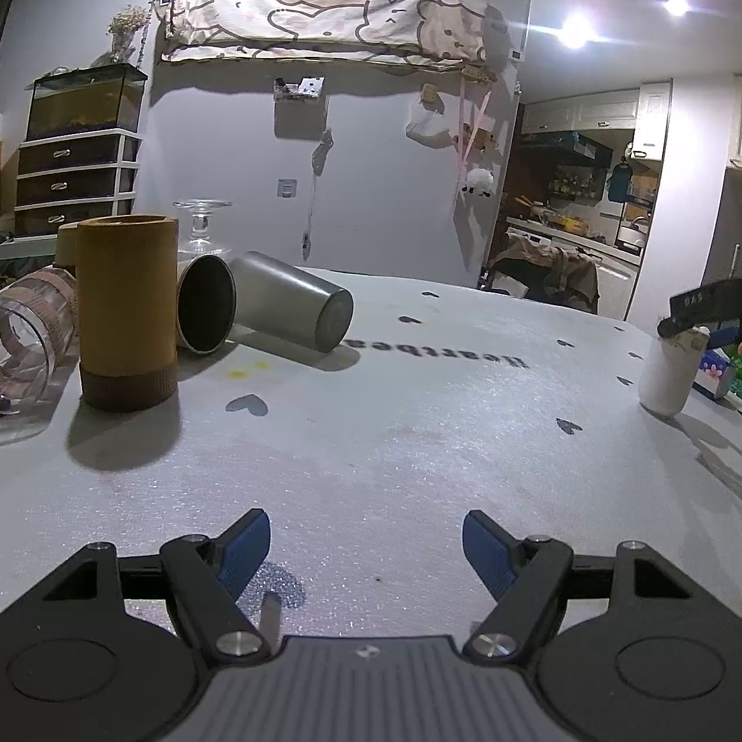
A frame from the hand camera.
(1) If a robot asked for the item further right, in the camera's view, chose wrongly, which did it take, the grey tumbler at pixel (281, 301) or the tall brown cup at pixel (127, 256)?
Solution: the tall brown cup
(2) Suppose a robot labels objects in order along a horizontal pass, and the grey tumbler at pixel (281, 301) gets a later label than the tall brown cup at pixel (127, 256). Did it start at the right or left?
Solution: left
(3) Suppose a cable pulls the grey tumbler at pixel (281, 301) and the tall brown cup at pixel (127, 256) toward the lens at the same speed. Does the grey tumbler at pixel (281, 301) arrive first?
Solution: no
(4) If a ripple spread out evenly in all directions from the camera, which object would it pass second, the tall brown cup at pixel (127, 256) or the grey tumbler at pixel (281, 301)?
Solution: the grey tumbler
